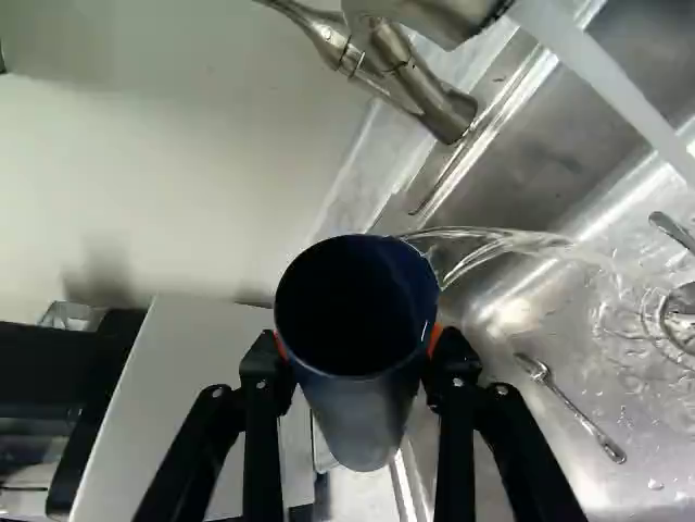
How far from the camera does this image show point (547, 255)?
38.5cm

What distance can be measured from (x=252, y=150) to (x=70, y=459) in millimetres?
479

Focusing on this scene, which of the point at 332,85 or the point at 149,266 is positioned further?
the point at 149,266

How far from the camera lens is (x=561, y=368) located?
35.1cm

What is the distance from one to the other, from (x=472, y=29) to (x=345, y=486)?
484 mm

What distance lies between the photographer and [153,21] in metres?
0.282

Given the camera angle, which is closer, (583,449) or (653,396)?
(653,396)

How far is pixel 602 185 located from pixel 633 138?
5.8 centimetres

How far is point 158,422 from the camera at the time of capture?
1.175 ft

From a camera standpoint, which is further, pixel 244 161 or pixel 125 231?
pixel 125 231

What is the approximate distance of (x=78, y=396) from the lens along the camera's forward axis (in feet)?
1.170

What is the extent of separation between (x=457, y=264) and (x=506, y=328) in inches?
5.29

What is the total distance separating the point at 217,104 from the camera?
35.2 cm

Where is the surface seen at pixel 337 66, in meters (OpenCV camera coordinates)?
(-0.021, -0.202, 0.253)

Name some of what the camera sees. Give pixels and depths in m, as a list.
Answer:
- sink (543,315): 0.384 m
- dark blue cup (364,408): 0.110 m
- separate stream (608,82): 0.109 m
- faucet (418,92): 0.250 m
- fork (570,408): 0.332 m

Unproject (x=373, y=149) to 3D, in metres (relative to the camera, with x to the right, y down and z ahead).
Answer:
(0.023, -0.190, 0.405)

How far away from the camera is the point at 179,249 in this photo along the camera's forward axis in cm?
50.5

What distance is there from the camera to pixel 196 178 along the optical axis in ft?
1.367
